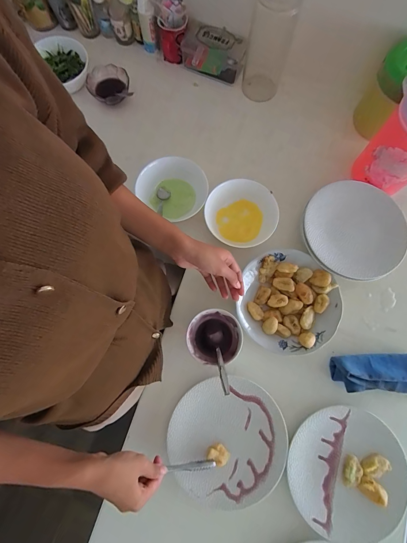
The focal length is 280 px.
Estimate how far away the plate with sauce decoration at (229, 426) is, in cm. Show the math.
Edge pixels: (230, 375), (230, 510)
Real span ≈ 23.6 cm
Apparent span = 510 - 375 = 135 px
Distance from the camera = focal length × real span / apparent span = 280 × 23.6 / 135 = 48.9 cm
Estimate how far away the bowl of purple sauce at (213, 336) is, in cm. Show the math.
Edge pixels: (215, 308), (215, 366)
Real span ≈ 10.7 cm
Apparent span = 366 - 308 = 58 px
Distance from the camera = focal length × real span / apparent span = 280 × 10.7 / 58 = 51.7 cm
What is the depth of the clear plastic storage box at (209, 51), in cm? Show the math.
Edge pixels: (182, 40), (243, 63)
Real span ≈ 16.0 cm
Apparent span = √((243 - 182)² + (63 - 40)²) = 65 px
Distance from the camera = focal length × real span / apparent span = 280 × 16.0 / 65 = 68.9 cm
